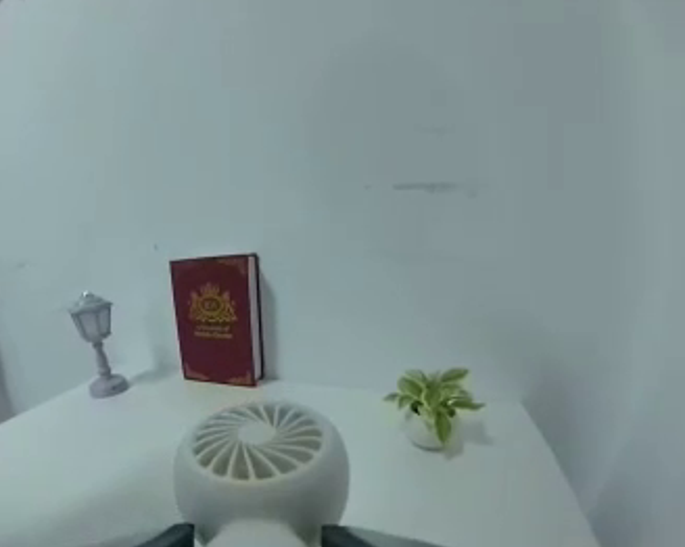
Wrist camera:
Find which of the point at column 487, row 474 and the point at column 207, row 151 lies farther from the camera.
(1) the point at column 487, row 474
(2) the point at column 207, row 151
2
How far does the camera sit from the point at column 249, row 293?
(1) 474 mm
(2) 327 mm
1
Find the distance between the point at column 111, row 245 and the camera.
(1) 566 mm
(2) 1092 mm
1
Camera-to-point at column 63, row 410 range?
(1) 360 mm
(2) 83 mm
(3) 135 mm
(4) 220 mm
1
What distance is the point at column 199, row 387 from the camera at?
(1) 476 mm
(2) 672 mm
1
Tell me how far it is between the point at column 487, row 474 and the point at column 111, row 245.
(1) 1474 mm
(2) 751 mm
2
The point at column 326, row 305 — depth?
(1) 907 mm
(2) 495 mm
2
